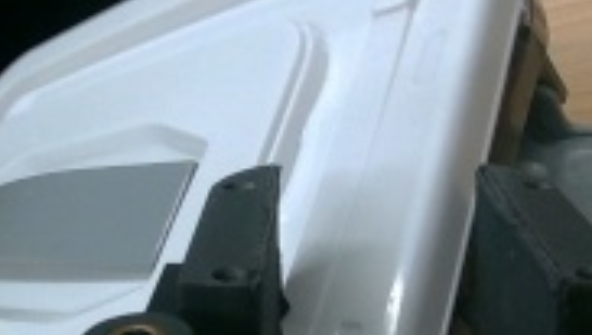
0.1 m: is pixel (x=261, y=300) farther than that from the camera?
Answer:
No
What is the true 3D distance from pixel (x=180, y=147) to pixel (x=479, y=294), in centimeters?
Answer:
About 12.8 cm
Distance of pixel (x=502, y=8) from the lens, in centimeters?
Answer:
About 14.1 cm
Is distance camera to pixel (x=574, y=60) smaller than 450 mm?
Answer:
Yes
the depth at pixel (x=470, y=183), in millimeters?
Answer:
About 115 mm
